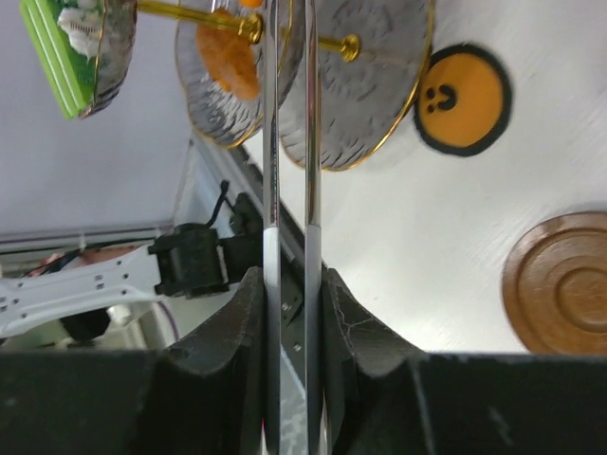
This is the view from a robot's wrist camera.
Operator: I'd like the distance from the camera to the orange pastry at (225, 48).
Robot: The orange pastry at (225, 48) sits about 34.3 cm away.
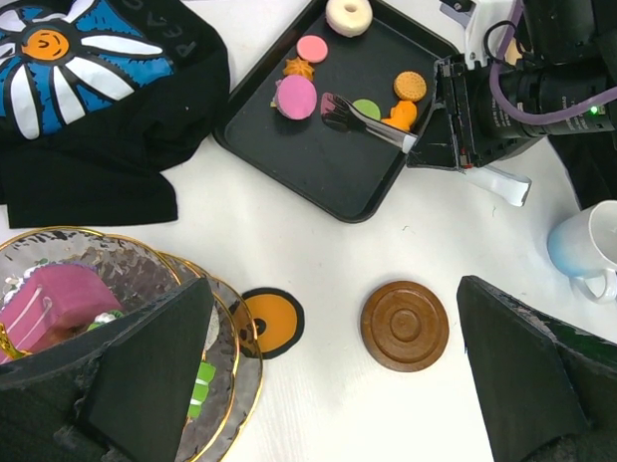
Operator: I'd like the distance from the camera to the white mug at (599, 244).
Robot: The white mug at (599, 244) sits about 53.1 cm away.
